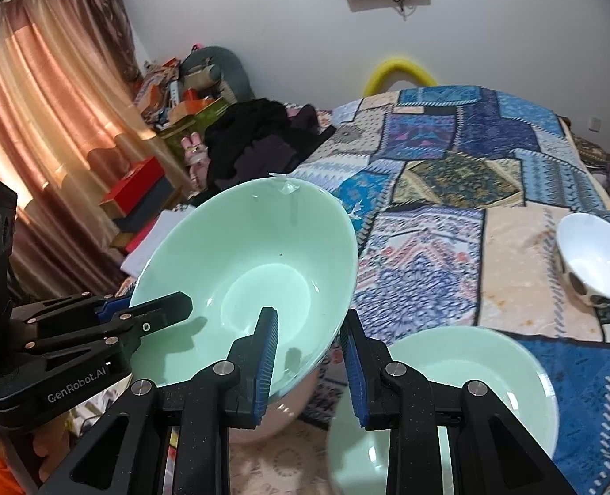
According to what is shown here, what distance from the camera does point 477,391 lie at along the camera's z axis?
5.9cm

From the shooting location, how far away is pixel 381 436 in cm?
17.5

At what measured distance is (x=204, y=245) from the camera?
7.05 inches

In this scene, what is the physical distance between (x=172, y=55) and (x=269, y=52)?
79.9cm

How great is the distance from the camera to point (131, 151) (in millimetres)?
1380

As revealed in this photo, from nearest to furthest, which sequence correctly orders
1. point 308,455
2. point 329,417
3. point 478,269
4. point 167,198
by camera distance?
point 308,455, point 329,417, point 478,269, point 167,198

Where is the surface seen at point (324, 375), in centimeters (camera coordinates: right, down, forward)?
(2.0, 13.1, 25.7)

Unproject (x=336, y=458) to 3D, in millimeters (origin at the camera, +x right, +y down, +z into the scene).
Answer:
(24, 162, 163)

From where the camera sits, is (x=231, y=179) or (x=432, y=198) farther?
(x=231, y=179)

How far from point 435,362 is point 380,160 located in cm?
42.0

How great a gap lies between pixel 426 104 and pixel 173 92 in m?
1.482

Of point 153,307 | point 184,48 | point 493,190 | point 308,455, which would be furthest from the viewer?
point 184,48

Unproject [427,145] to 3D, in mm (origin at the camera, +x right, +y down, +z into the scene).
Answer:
(264, -222, 520)

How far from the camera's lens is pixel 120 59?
4.126 feet

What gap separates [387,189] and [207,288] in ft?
1.222

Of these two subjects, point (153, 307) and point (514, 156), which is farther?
point (514, 156)

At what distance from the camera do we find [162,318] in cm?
13.7

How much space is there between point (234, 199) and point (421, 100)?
714 mm

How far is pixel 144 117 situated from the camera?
136.9 cm

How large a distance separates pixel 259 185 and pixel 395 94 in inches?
29.73

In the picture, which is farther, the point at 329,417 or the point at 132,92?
the point at 132,92

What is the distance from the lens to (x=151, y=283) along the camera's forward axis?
0.526ft

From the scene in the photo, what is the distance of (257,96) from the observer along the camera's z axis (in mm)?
1571
